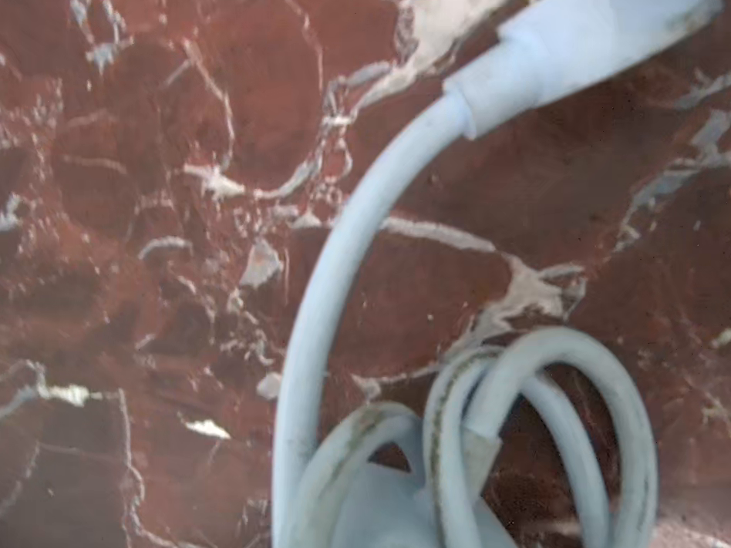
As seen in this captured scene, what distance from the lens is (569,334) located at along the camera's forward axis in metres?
0.112

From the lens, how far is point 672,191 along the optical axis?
4.38 inches

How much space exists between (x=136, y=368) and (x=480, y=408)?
114 millimetres

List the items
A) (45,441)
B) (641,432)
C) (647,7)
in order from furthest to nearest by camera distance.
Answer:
1. (45,441)
2. (641,432)
3. (647,7)

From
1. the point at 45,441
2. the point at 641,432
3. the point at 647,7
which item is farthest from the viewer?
the point at 45,441

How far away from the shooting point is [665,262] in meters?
0.112

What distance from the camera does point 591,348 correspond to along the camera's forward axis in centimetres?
11.2

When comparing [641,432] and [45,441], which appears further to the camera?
[45,441]

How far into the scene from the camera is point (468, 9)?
125mm

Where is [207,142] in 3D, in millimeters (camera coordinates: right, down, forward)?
(-43, -33, 151)

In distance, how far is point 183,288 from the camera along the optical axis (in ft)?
0.513

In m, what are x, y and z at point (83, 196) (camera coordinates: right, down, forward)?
(-0.085, -0.021, 0.167)

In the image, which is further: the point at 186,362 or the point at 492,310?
the point at 186,362

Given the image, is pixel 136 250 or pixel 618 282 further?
pixel 136 250

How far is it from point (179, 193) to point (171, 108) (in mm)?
22

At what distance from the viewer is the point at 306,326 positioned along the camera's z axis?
8.9cm

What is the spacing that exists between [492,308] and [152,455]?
0.114 m

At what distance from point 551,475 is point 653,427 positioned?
2.6 centimetres

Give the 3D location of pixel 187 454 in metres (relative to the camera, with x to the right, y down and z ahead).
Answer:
(-0.053, 0.052, 0.159)

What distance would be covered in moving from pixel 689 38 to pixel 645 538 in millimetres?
102

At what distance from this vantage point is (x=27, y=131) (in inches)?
6.82

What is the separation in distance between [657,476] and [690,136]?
71mm

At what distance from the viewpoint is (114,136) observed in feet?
0.532
